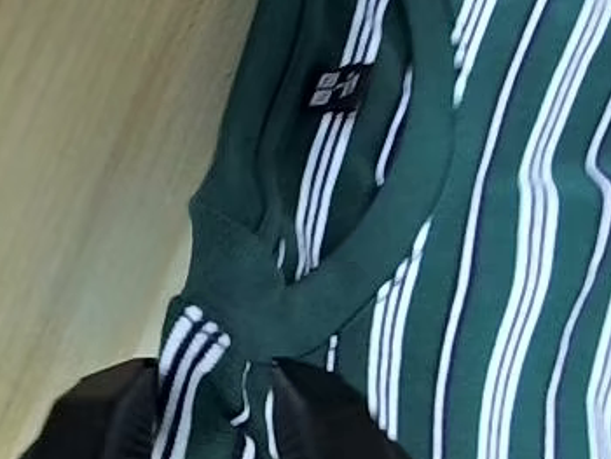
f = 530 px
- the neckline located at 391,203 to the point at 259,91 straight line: 5 centimetres
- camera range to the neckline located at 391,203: 15 centimetres
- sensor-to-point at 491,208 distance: 17 centimetres
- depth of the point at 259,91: 16 centimetres
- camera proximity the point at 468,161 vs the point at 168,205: the point at 168,205
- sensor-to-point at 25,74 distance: 14 centimetres
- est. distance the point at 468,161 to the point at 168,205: 9 centimetres
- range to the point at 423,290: 15 centimetres
